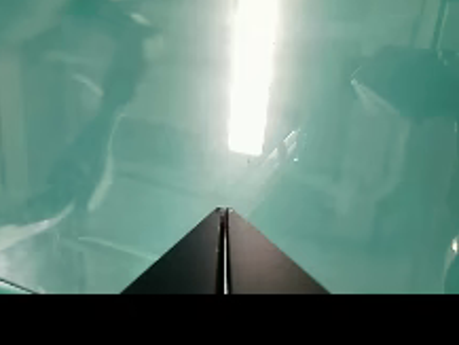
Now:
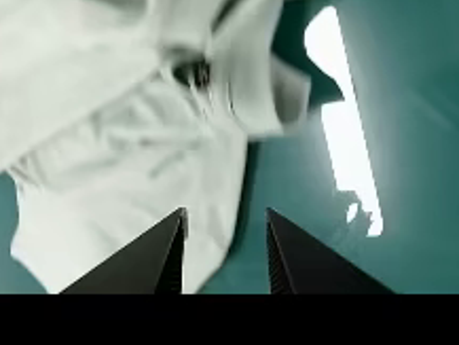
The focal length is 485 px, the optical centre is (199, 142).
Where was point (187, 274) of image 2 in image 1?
[260, 194]
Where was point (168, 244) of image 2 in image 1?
on the gripper
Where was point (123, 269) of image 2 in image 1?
on the gripper
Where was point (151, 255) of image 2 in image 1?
on the gripper
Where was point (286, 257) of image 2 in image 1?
on the gripper
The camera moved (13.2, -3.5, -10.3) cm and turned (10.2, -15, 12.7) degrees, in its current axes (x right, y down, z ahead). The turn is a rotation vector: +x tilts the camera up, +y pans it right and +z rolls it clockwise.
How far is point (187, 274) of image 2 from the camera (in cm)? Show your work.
Same point in image 1: (260, 194)
Lens distortion: small
Without the rotation = (260, 194) rotated by (-10.2, 15, -12.7) degrees = (422, 259)
Shift in x = 422 − 187 = 235 px
Pixels from centre = 422 − 199 = 223 px
Depth = (focal length × move right − pixels from centre × move ahead) ÷ shift = (485 × 13.2 − 223 × (-10.3)) ÷ 235 = (6402 − (-2296.9)) ÷ 235 = 8698.9 ÷ 235 = 37.0 cm
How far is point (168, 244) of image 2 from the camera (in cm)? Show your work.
Same point in image 1: it moves with the camera, so can't triangulate
Depth by eye ≈ 13.6 cm
